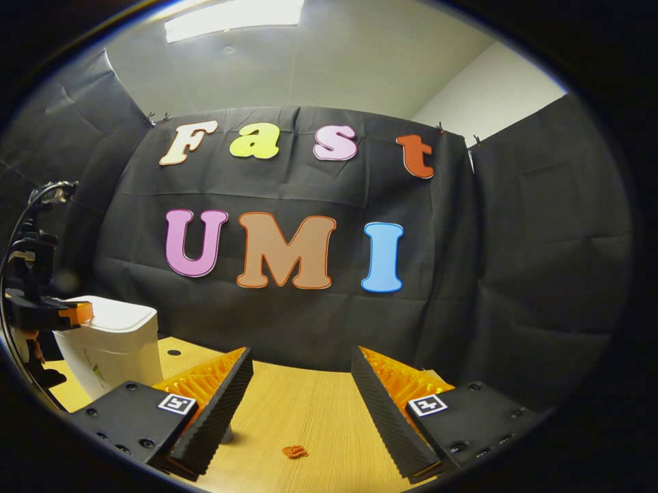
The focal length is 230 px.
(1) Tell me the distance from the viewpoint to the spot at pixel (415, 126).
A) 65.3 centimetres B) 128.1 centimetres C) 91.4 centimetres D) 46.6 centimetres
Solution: C
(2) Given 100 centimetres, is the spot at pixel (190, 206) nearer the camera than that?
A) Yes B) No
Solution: A
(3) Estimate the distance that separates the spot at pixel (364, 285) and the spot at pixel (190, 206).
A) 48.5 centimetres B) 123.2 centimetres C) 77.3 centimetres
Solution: C
